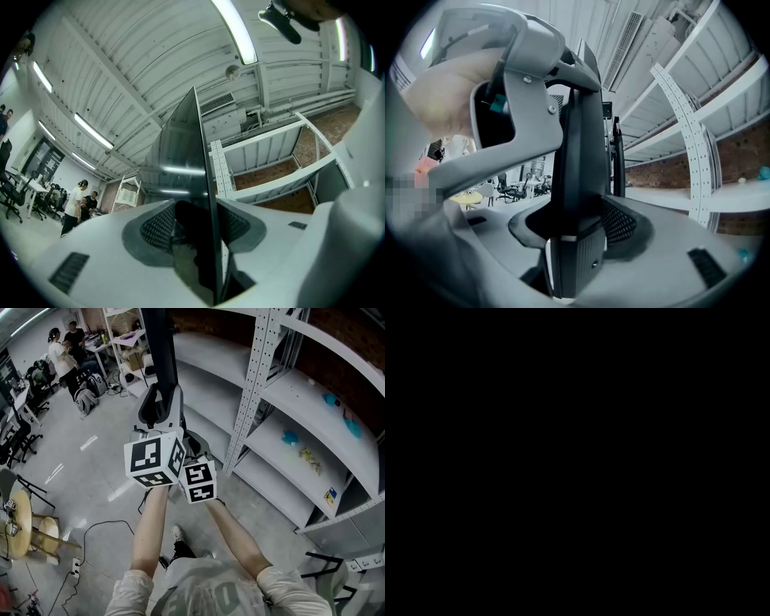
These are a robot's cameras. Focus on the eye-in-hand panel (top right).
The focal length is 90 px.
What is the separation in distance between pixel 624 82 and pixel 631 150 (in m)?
1.12

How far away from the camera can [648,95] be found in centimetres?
59.4

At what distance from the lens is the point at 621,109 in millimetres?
2107

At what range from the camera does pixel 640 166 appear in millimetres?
1407

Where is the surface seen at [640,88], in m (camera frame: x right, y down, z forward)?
(0.999, -1.055, 1.143)

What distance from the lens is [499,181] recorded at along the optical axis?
2.36 m

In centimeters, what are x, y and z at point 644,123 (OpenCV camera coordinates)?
(84.8, -38.6, 102.1)

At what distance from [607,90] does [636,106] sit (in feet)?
2.82

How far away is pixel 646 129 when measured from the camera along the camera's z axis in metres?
1.13

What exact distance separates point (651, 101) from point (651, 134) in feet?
2.28

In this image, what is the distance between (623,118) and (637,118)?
184 millimetres

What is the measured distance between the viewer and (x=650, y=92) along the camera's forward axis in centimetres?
56.5

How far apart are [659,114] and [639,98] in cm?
37.3

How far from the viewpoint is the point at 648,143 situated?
595 mm

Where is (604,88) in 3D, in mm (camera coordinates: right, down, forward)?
(430, -1124, 1354)

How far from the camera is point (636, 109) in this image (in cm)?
80.8

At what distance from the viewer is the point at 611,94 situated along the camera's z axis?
1.49 metres
